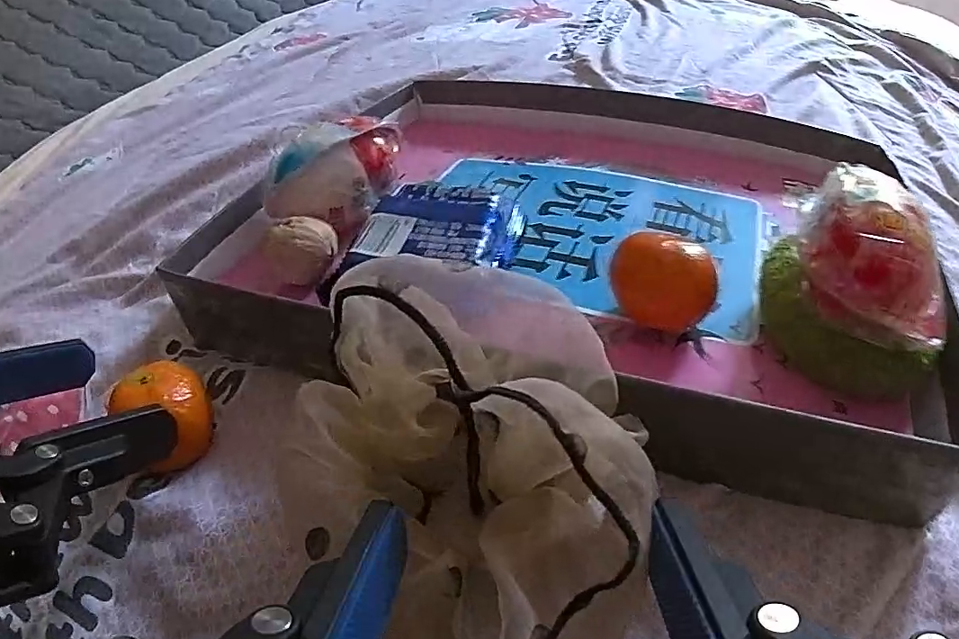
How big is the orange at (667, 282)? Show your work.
Actual size ≈ 3.7 cm
Opposite edges: (610, 266), (716, 297)
Size in the image = sqrt((716 - 610)^2 + (297 - 266)^2) = 110 px
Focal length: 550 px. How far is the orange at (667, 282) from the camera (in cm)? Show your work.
Depth = focal length * actual size / size in the image = 550 * 3.7 / 110 = 18.5 cm
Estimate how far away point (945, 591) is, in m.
0.114
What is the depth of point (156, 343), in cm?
20.6
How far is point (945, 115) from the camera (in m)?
0.360
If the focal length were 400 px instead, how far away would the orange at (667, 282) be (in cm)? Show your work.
Depth = focal length * actual size / size in the image = 400 * 3.7 / 110 = 13.5 cm
